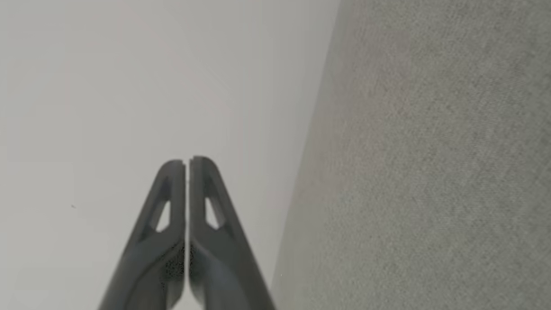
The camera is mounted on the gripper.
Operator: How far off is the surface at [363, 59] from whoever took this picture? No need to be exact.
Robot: ~13 inches
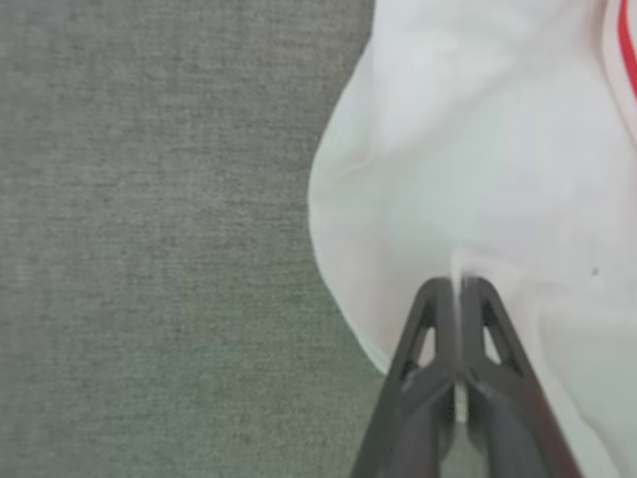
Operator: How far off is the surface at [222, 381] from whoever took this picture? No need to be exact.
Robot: ~5 inches
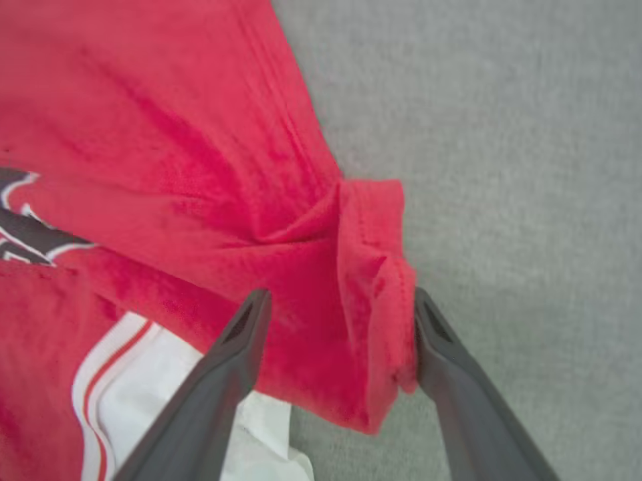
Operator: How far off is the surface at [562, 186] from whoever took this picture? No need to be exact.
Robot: ~6 inches
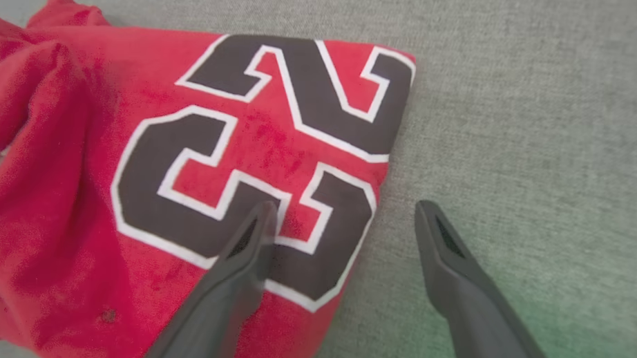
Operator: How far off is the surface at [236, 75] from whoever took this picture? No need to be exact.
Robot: ~4 inches
